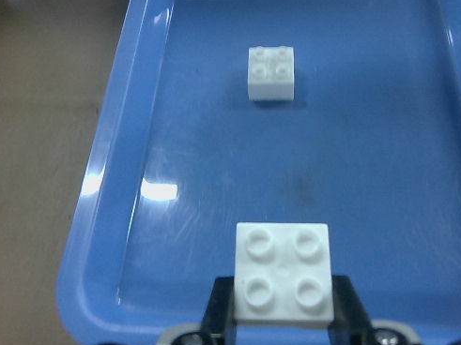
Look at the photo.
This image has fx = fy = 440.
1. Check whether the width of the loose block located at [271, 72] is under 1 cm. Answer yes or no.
No.
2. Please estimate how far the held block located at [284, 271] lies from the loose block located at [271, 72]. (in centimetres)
The direct distance between the held block located at [284, 271] and the loose block located at [271, 72] works out to 18.2 cm.
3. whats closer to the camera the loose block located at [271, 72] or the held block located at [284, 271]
Between the loose block located at [271, 72] and the held block located at [284, 271], the one that comes first in depth is the held block.
